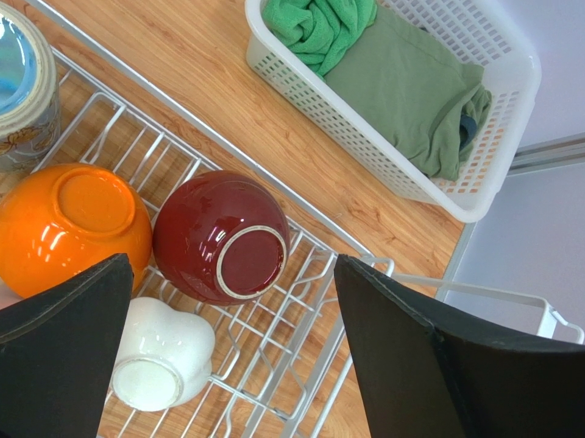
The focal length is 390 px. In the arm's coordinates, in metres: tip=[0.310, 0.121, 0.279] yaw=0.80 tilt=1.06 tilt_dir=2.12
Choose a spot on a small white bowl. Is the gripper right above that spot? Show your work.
Small white bowl: at (160, 376)
Spot straight below the gripper: (148, 264)
Offset right in the image ≈ 0.007 m
Offset up in the image ≈ -0.081 m
Image right, in the arm's axes = (cos(yaw), sin(yaw)) = (cos(0.80), sin(0.80)) = (0.697, 0.717)
Image up, in the arm's axes = (-sin(yaw), cos(yaw)) = (-0.717, 0.697)
Move = offset right × image right + offset up × image up = 0.007 × (0.697, 0.717) + (-0.081) × (-0.717, 0.697) = (0.063, -0.051) m
New position = tip + move = (0.310, 0.121) + (0.063, -0.051) = (0.373, 0.070) m
Length of the move = √(0.063² + (-0.051)²) = 0.081 m
Lined up (within 0.02 m)? 0.081 ≥ 0.02, so no
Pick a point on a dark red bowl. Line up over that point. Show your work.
Dark red bowl: at (220, 227)
Spot straight below the gripper: (148, 264)
Offset right in the image ≈ 0.044 m
Offset up in the image ≈ 0.027 m
Image right, in the arm's axes = (cos(yaw), sin(yaw)) = (cos(0.80), sin(0.80)) = (0.697, 0.717)
Image up, in the arm's axes = (-sin(yaw), cos(yaw)) = (-0.717, 0.697)
Move = offset right × image right + offset up × image up = 0.044 × (0.697, 0.717) + 0.027 × (-0.717, 0.697) = (0.011, 0.050) m
New position = tip + move = (0.310, 0.121) + (0.011, 0.050) = (0.321, 0.171) m
Length of the move = √(0.011² + 0.050²) = 0.051 m
Lined up before moving (within 0.02 m)? 0.051 ≥ 0.02, so no
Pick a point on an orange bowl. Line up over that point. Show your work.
Orange bowl: at (68, 221)
Spot straight below the gripper: (148, 264)
Offset right in the image ≈ -0.059 m
Offset up in the image ≈ 0.026 m
Image right, in the arm's axes = (cos(yaw), sin(yaw)) = (cos(0.80), sin(0.80)) = (0.697, 0.717)
Image up, in the arm's axes = (-sin(yaw), cos(yaw)) = (-0.717, 0.697)
Move = offset right × image right + offset up × image up = -0.059 × (0.697, 0.717) + 0.026 × (-0.717, 0.697) = (-0.060, -0.024) m
New position = tip + move = (0.310, 0.121) + (-0.060, -0.024) = (0.250, 0.097) m
Length of the move = √((-0.060)² + (-0.024)²) = 0.065 m
Lined up before moving (within 0.02 m)? 0.065 ≥ 0.02, so no
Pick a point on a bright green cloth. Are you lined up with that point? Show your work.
Bright green cloth: at (317, 26)
Spot straight below the gripper: (148, 264)
Offset right in the image ≈ 0.170 m
Offset up in the image ≈ 0.244 m
Image right, in the arm's axes = (cos(yaw), sin(yaw)) = (cos(0.80), sin(0.80)) = (0.697, 0.717)
Image up, in the arm's axes = (-sin(yaw), cos(yaw)) = (-0.717, 0.697)
Move = offset right × image right + offset up × image up = 0.170 × (0.697, 0.717) + 0.244 × (-0.717, 0.697) = (-0.056, 0.292) m
New position = tip + move = (0.310, 0.121) + (-0.056, 0.292) = (0.254, 0.413) m
Length of the move = √((-0.056)² + 0.292²) = 0.297 m
Lined up (within 0.02 m)? 0.297 ≥ 0.02, so no
